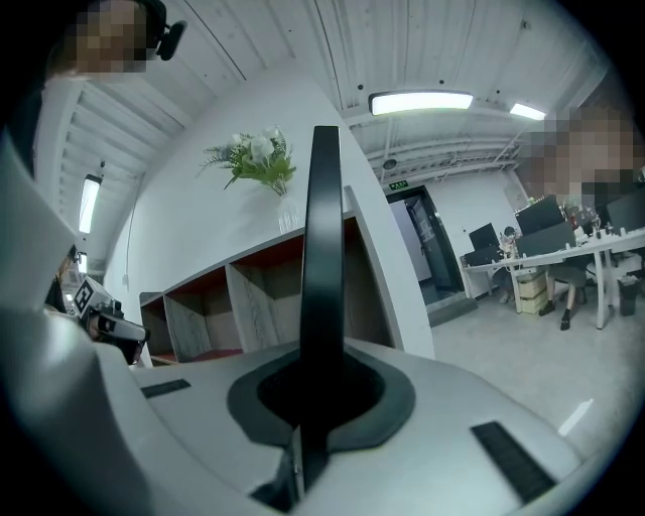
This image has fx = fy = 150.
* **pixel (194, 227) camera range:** 49.0 cm
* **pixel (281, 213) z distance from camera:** 32.7 cm
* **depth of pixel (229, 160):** 25.6 cm
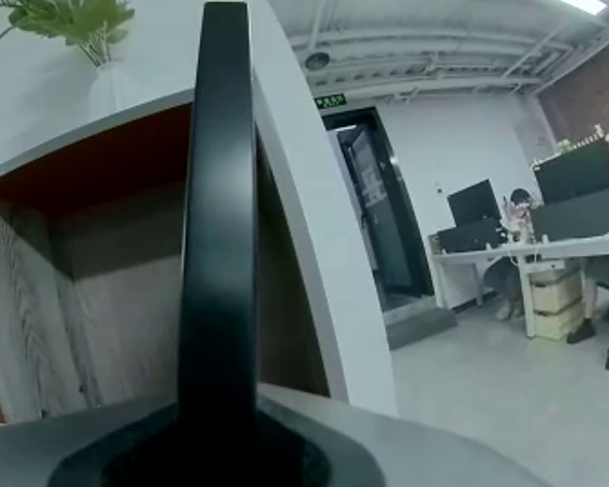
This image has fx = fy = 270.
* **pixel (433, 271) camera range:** 305.4 cm
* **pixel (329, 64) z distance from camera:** 248.1 cm
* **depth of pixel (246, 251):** 7.3 cm
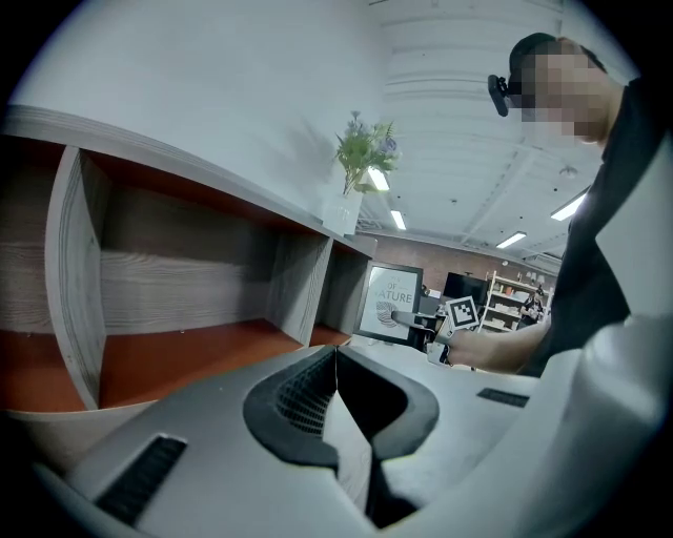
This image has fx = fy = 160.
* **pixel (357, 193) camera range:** 57.5 cm
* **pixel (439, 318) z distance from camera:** 31.0 cm
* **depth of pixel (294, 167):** 31.1 cm
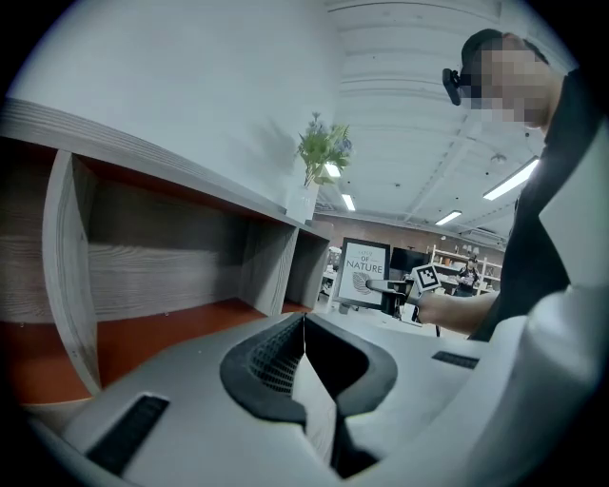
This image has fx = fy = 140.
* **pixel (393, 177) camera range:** 247.7 cm
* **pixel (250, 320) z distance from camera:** 25.9 cm
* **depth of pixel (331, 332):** 7.8 cm
